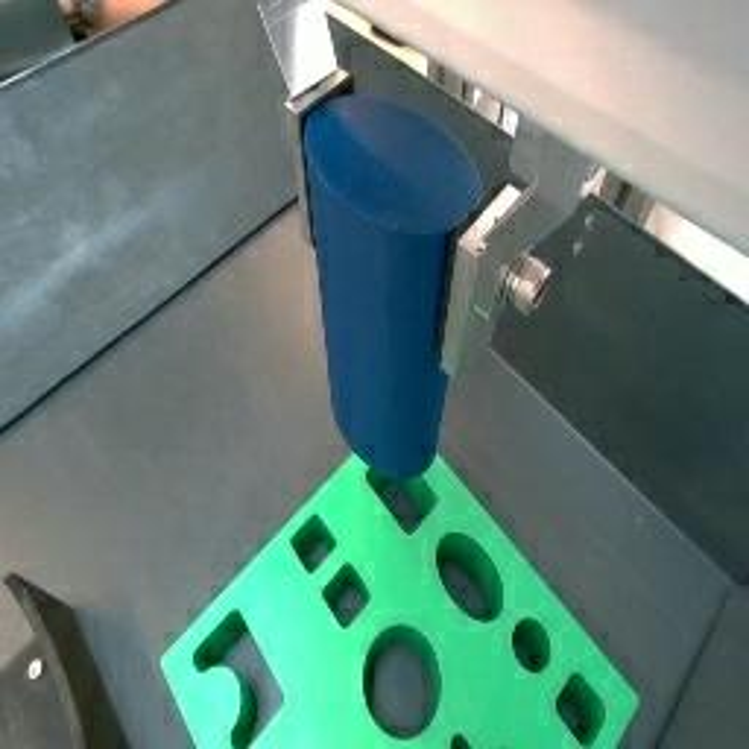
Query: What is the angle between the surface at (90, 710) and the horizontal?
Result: 90°
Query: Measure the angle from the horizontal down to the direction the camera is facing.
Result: 56°
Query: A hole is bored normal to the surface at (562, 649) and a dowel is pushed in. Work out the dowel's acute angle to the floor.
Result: 89°
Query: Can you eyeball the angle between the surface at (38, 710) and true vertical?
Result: 89°
